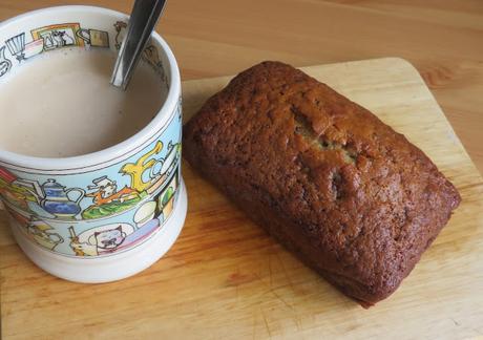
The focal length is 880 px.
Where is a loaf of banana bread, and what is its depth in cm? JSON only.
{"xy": [321, 177], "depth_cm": 42.5}
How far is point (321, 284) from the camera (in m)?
0.44
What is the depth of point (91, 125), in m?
0.40
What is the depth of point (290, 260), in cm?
44.6
